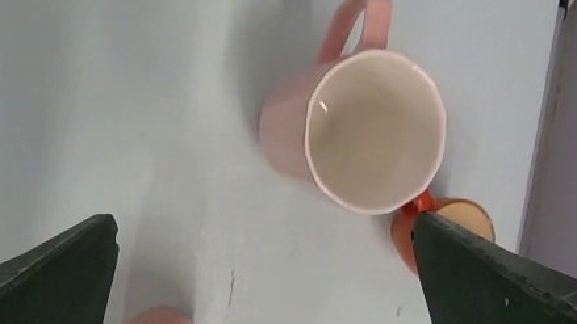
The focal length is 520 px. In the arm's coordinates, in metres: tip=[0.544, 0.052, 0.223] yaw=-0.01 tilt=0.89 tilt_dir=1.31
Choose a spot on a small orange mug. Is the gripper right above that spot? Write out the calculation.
Small orange mug: pixel (464, 213)
Spot straight below the gripper: (177, 180)
Gap right in the image ~ 0.188 m
Gap up in the image ~ -0.024 m
Image right, in the arm's axes = (cos(yaw), sin(yaw)) = (cos(-0.01), sin(-0.01)) = (1.000, -0.010)
Image up, in the arm's axes = (-sin(yaw), cos(yaw)) = (0.010, 1.000)
Move = gap right * image right + gap up * image up = 0.188 * (1.000, -0.010) + (-0.024) * (0.010, 1.000) = (0.188, -0.026) m
Target = tip + move = (0.544, 0.052) + (0.188, -0.026) = (0.732, 0.026) m
Length of the move = sqrt(0.188**2 + (-0.026)**2) = 0.190 m
Lined up (within 0.02 m)? 0.190 >= 0.02, so no
